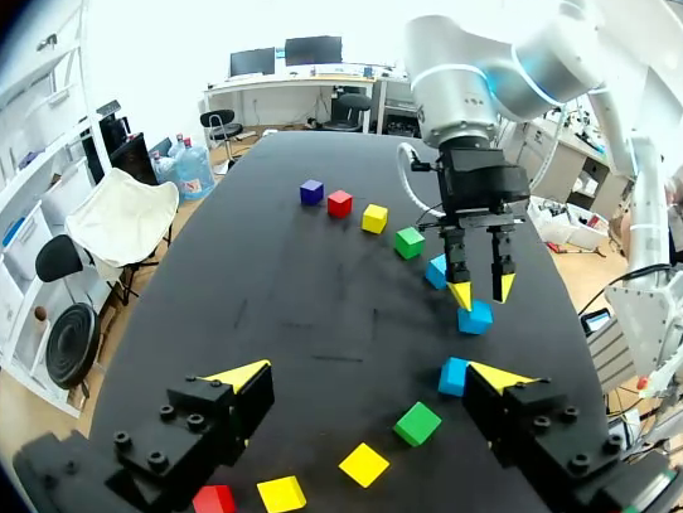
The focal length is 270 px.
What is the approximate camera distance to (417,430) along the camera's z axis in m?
0.188

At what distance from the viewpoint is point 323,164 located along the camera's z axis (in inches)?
23.05

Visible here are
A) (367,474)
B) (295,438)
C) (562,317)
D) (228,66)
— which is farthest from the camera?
(228,66)

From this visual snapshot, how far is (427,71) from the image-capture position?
0.236 m

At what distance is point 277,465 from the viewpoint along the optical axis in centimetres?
18.7

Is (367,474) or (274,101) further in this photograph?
(274,101)

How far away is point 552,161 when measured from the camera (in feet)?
4.520

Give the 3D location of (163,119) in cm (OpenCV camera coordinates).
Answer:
(-164.7, -125.0, 176.7)

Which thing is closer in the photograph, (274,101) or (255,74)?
(255,74)

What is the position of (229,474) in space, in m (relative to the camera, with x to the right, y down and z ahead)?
(-0.115, 0.205, 0.174)

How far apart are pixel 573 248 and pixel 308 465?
7.585 ft

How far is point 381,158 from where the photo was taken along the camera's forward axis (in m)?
0.613

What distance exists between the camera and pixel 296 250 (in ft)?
1.269

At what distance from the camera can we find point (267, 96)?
276.1 centimetres

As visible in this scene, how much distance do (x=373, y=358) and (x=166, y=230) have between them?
1.242m

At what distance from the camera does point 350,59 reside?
229.1 cm

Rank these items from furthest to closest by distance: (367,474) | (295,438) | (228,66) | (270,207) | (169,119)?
1. (228,66)
2. (169,119)
3. (270,207)
4. (295,438)
5. (367,474)

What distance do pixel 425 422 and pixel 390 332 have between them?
4.65 inches

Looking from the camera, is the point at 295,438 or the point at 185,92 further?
the point at 185,92

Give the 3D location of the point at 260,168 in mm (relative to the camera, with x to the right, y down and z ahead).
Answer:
(-192, -206, 579)

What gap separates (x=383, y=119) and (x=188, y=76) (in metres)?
2.109

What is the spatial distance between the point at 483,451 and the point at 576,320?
10.46 inches

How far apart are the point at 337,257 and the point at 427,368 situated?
0.195 m
